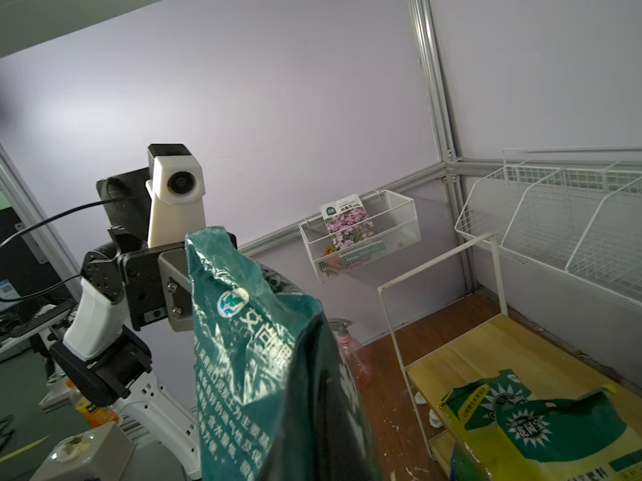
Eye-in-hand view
| the surface at (530,392) depth | 32 cm. |
| estimated depth of the surface at (569,345) | 62 cm. |
| the surface at (222,41) vs the surface at (94,390) farther | The surface at (222,41). |
| the surface at (530,392) / the surface at (94,390) distance | 59 cm. |
| the surface at (469,414) distance from lens | 32 cm. |
| viewer distance to the surface at (230,290) | 12 cm. |
| depth of the surface at (416,67) | 71 cm. |
